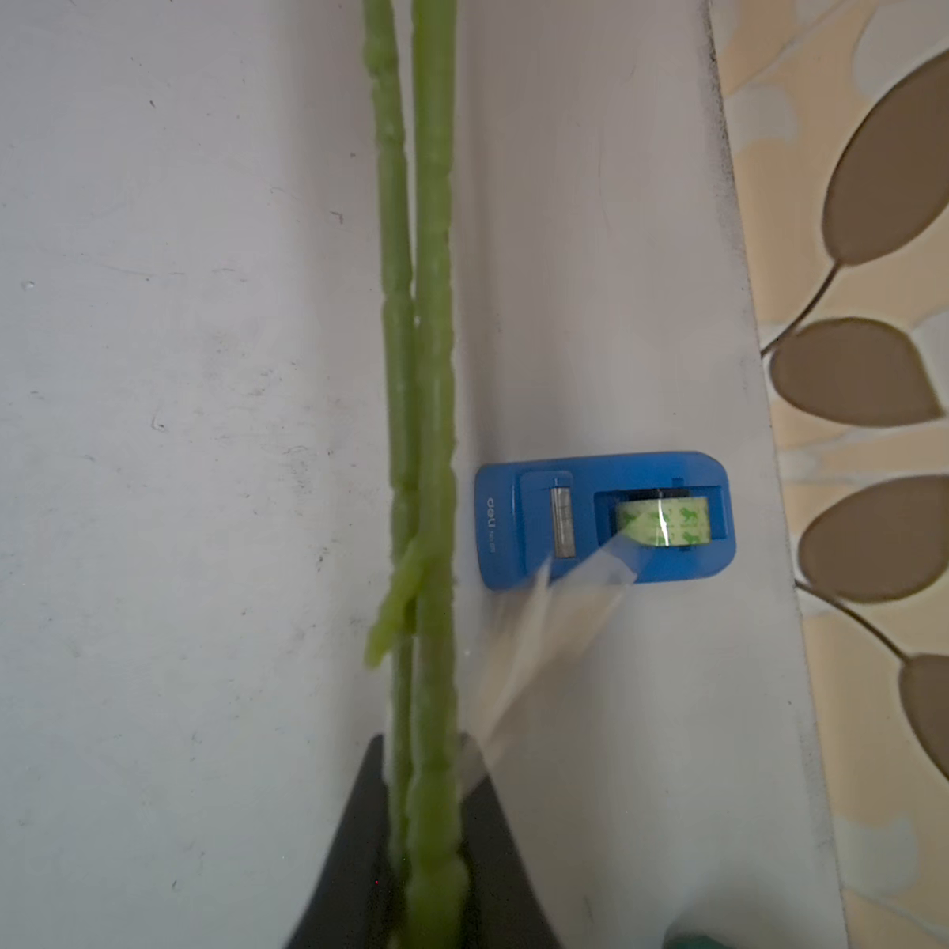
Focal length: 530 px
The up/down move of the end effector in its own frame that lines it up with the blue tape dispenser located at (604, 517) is 33 mm down.
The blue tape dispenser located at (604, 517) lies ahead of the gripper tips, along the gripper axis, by 133 mm.
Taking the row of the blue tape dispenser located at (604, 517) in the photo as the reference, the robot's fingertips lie below it.
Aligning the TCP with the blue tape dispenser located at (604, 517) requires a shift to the right.
